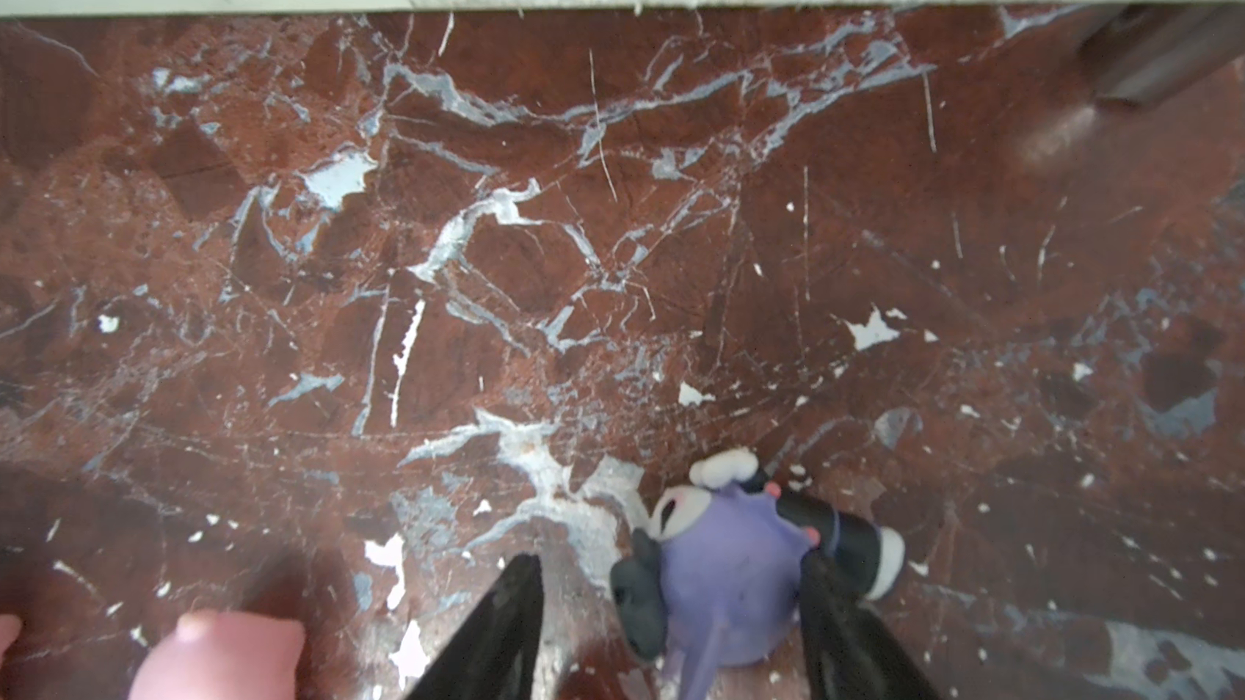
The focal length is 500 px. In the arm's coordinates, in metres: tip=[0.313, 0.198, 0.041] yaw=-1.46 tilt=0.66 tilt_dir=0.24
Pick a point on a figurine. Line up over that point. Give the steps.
Figurine: pixel (215, 682)
Spot straight below the gripper: (672, 531)
Offset right in the picture ~ -0.098 m
Offset up in the picture ~ -0.024 m
Picture right, in the arm's axes = (cos(yaw), sin(yaw)) = (cos(-1.46), sin(-1.46)) = (0.111, -0.994)
Picture up, in the arm's axes = (-sin(yaw), cos(yaw)) = (0.994, 0.111)
Move = offset right * picture right + offset up * picture up = -0.098 * (0.111, -0.994) + (-0.024) * (0.994, 0.111) = (-0.035, 0.095) m
Goal = tip + move = (0.313, 0.198) + (-0.035, 0.095) = (0.278, 0.293) m
Distance to move = sqrt((-0.035)**2 + 0.095**2) = 0.101 m
Lined up to begin with (within 0.02 m)? 0.101 >= 0.02, so no
